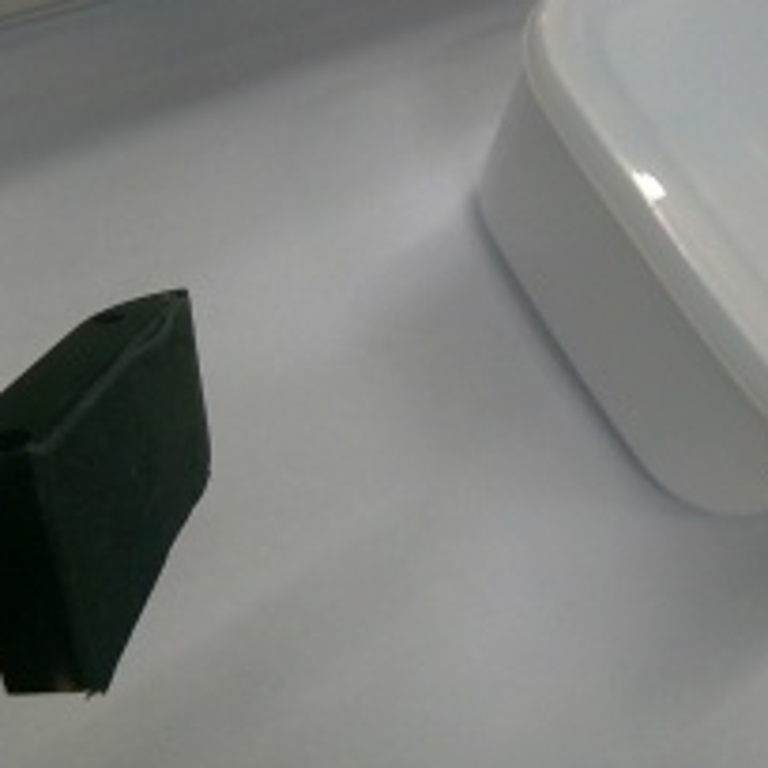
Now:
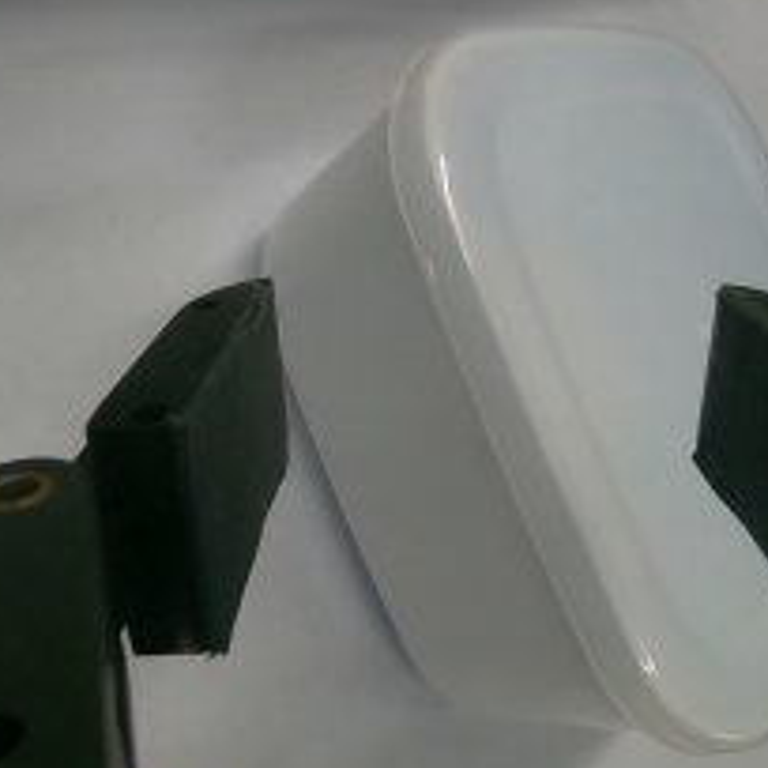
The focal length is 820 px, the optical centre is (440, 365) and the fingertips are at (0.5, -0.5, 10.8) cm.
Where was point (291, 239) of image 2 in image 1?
[490, 176]
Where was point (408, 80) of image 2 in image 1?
[530, 23]
